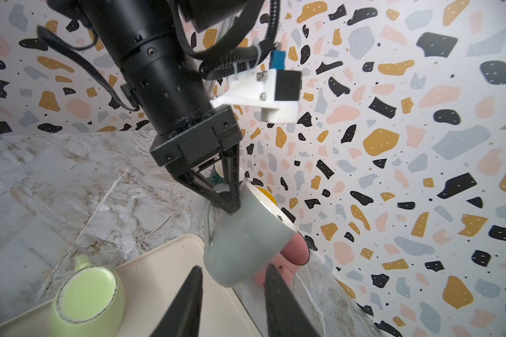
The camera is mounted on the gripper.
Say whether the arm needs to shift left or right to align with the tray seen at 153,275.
left
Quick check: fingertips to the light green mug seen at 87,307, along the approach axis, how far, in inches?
2.4 inches
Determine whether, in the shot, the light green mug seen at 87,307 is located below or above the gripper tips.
below
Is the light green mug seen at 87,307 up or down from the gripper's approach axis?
down
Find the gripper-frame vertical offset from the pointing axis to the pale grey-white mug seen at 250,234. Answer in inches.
down by 2.3 inches
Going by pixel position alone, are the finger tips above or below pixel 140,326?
above
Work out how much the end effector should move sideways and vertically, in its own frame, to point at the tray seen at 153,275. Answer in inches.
left by 5.8 inches, then down by 9.3 inches
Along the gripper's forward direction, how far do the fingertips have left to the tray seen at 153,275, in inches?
6.6 inches
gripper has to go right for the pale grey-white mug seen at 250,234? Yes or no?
yes
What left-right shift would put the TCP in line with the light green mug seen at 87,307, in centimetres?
left by 16.0 centimetres
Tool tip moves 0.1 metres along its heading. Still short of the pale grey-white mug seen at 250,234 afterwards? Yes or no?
no
